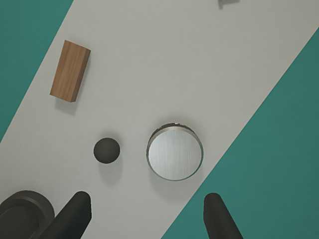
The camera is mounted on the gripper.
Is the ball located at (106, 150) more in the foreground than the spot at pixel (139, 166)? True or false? True
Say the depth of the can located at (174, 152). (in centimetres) Around 27.3 centimetres
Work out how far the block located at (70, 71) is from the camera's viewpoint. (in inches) Around 10.8 inches
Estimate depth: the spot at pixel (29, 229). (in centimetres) Around 29.1 centimetres
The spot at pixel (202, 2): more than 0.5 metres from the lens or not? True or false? False
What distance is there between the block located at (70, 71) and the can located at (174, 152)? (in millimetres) Around 193 millimetres
